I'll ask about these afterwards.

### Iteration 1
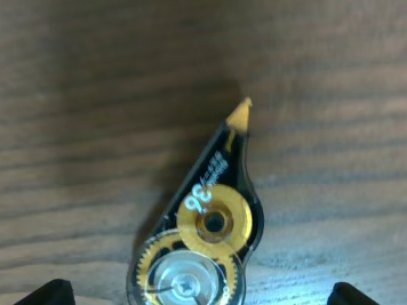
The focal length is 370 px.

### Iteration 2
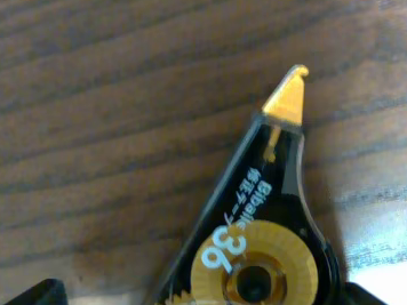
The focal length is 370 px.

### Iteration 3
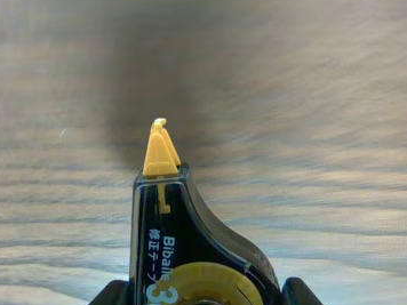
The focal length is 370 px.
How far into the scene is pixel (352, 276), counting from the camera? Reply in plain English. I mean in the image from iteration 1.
Roughly 155 millimeters from the viewpoint.

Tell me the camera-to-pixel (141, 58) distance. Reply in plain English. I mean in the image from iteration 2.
Estimated at 88 millimeters.


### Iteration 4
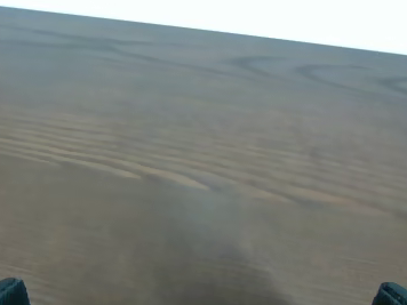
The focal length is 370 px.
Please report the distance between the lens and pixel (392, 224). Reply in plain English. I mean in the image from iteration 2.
91 millimeters, roughly.

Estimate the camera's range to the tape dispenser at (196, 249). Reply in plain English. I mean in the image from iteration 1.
141 millimeters, roughly.

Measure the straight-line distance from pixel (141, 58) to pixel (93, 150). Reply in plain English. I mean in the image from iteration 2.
They're about 25 millimeters apart.

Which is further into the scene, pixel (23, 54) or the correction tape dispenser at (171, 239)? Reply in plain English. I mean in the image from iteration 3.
Pixel (23, 54) is more distant.

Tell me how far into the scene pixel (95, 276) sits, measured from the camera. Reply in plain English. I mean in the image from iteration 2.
Around 98 millimeters.

